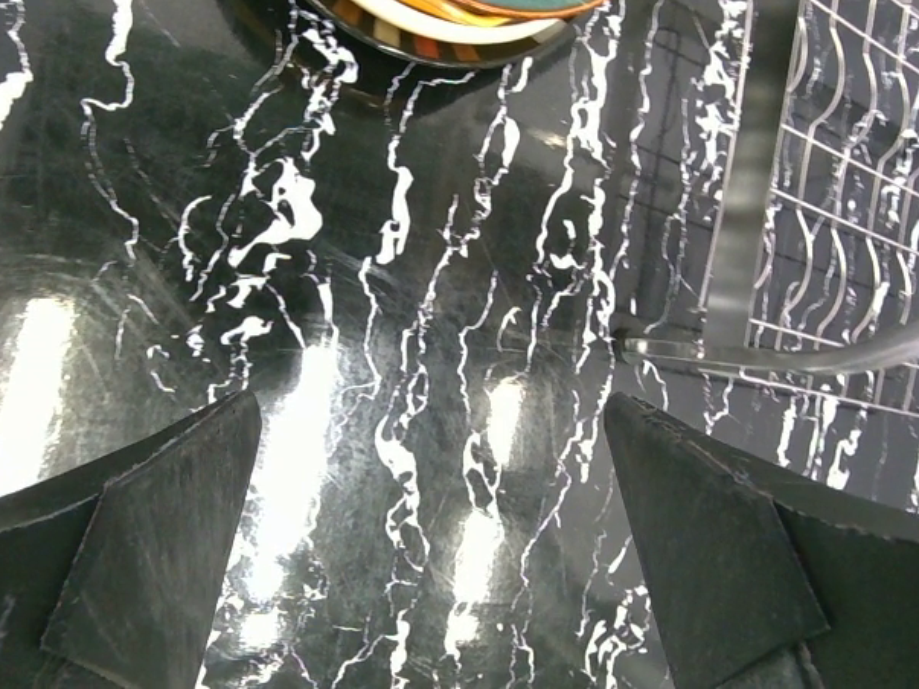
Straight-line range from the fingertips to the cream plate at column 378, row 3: 19 cm.
